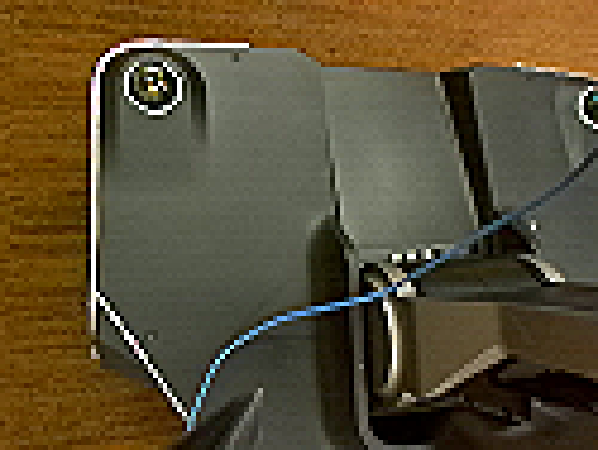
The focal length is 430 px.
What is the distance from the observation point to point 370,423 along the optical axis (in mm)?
395

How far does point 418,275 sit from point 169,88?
0.293 meters

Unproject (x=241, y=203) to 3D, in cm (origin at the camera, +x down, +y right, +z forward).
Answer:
(-2.1, -5.6, 43.0)

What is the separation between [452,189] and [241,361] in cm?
32.0

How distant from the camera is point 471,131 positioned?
527 millimetres

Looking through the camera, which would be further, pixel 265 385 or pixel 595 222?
pixel 595 222

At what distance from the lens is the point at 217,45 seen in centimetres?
45.6

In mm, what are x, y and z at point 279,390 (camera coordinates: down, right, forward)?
(150, -17, 396)

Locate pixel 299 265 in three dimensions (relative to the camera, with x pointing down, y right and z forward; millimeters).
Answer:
(40, 0, 423)

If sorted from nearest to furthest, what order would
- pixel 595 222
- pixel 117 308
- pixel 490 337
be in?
pixel 490 337 → pixel 117 308 → pixel 595 222

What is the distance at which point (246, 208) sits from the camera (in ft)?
1.408

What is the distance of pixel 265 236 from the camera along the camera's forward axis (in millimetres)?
425

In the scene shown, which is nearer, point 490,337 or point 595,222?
point 490,337

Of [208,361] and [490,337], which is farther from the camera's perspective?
[208,361]

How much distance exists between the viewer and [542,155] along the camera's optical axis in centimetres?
53.4

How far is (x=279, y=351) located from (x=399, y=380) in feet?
0.373

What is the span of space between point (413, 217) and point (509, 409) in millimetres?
244

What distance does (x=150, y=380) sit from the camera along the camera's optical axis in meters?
0.386

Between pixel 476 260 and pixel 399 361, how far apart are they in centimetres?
13.2

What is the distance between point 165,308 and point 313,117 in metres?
0.243

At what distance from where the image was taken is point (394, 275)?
365mm

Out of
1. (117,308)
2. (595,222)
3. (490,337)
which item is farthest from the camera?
(595,222)

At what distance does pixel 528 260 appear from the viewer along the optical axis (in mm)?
417
